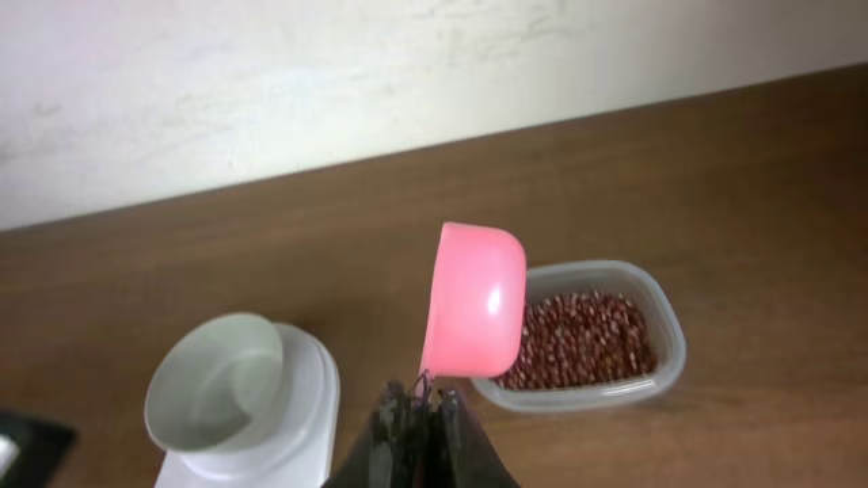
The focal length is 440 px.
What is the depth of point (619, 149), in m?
0.569
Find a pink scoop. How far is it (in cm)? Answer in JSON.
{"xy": [480, 266], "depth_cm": 10.2}
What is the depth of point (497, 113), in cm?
62.1
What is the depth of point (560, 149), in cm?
59.1
